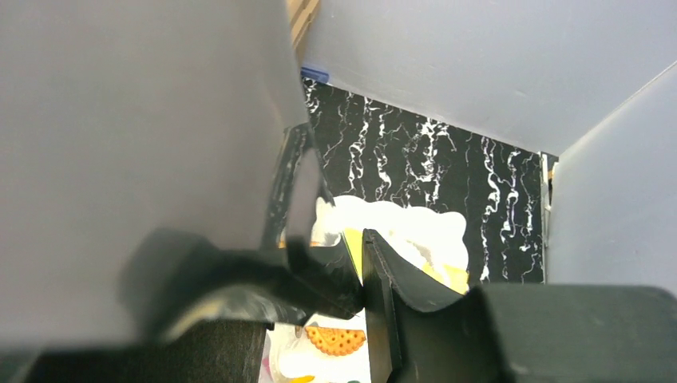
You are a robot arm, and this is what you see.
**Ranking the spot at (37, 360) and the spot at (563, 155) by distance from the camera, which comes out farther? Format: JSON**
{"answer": "spot at (563, 155)"}

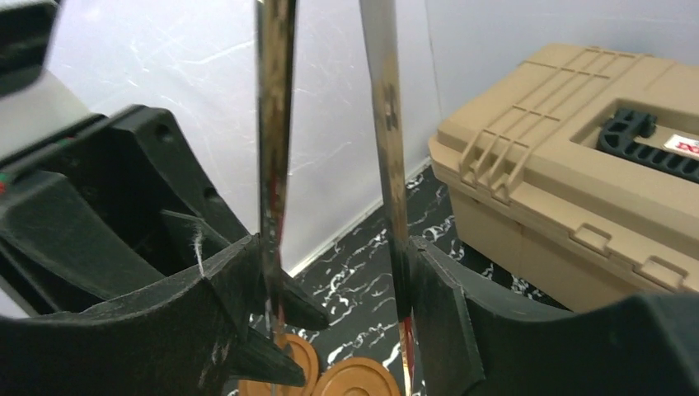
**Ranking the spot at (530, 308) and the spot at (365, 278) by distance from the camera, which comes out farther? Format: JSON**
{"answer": "spot at (365, 278)"}

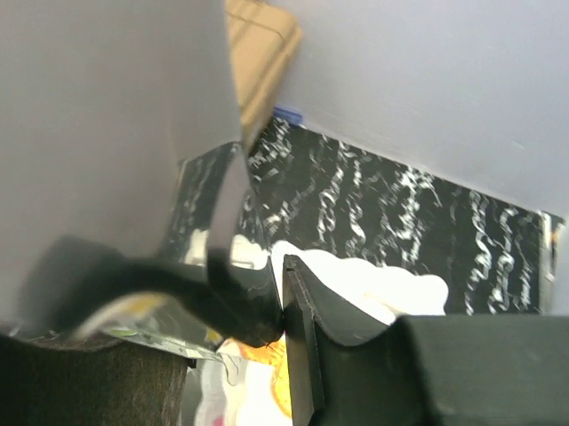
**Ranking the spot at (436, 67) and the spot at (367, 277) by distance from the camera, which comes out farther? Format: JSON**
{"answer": "spot at (436, 67)"}

